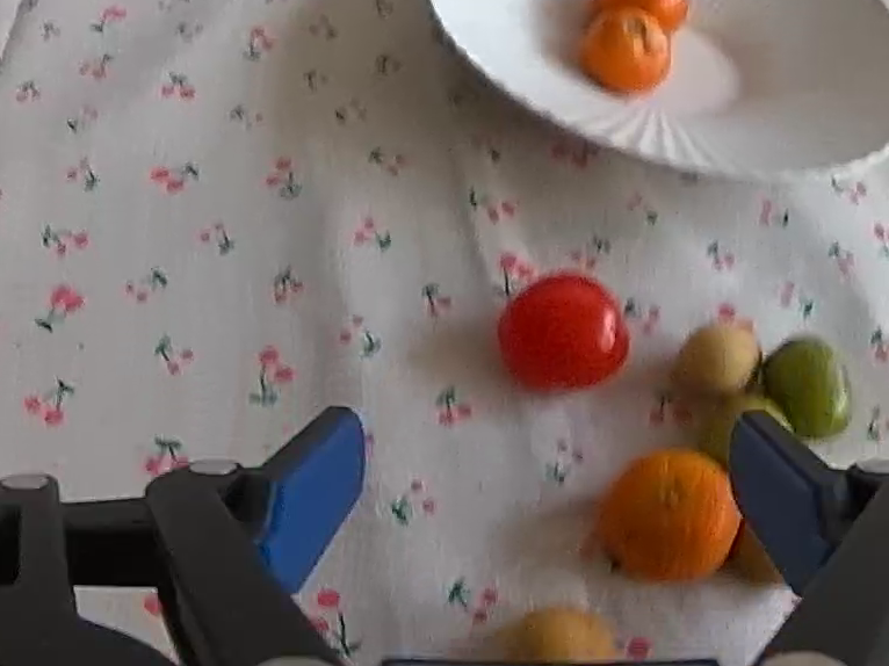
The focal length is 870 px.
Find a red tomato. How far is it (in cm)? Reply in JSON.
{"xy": [562, 334], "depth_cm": 25.3}
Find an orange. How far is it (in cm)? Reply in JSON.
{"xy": [665, 518], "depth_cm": 21.6}
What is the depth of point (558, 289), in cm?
25.9
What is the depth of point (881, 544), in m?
0.080
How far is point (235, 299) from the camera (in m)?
0.269
